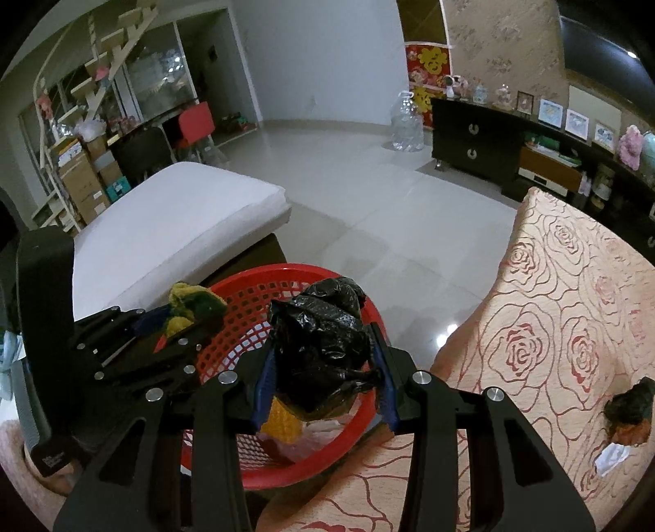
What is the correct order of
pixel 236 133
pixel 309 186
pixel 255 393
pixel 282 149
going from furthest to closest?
pixel 236 133 → pixel 282 149 → pixel 309 186 → pixel 255 393

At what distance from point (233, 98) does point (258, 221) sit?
401.2cm

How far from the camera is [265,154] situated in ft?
6.728

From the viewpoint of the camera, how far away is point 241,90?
289.9 cm

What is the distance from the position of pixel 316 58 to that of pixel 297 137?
34.30 inches

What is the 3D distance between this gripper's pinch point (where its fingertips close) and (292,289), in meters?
0.140

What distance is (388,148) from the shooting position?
1.633 m

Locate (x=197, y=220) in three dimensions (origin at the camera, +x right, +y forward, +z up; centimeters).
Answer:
(-24.8, 43.9, 9.6)

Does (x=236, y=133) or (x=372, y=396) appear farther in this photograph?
(x=236, y=133)

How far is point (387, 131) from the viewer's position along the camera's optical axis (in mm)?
1846

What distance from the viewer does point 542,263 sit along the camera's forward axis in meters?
0.257

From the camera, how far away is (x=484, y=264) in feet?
2.545

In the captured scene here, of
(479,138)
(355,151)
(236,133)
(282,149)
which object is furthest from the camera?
(236,133)

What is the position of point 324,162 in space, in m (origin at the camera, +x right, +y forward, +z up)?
(-0.008, 1.631, 0.737)

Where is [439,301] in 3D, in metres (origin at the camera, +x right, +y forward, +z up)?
(0.353, 0.719, -0.097)

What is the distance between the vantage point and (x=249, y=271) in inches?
10.32

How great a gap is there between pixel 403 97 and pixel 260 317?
1.749m

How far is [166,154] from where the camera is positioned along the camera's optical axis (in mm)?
1705

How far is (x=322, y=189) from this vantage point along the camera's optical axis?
134.5 centimetres

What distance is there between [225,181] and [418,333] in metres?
0.643

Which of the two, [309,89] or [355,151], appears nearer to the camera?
[355,151]

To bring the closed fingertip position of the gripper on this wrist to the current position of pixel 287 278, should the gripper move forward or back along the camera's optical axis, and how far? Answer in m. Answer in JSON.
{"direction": "forward", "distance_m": 0.129}

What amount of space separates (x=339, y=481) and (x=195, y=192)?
0.620 m

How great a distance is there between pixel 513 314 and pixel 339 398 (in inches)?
9.51

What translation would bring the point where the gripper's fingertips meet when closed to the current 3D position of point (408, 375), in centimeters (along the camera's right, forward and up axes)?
(2.8, -5.1, 0.0)

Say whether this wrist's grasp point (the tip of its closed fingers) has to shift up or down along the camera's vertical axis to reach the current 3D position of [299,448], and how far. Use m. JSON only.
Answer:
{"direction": "down", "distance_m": 0.116}

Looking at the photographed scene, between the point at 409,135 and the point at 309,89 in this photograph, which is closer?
the point at 409,135
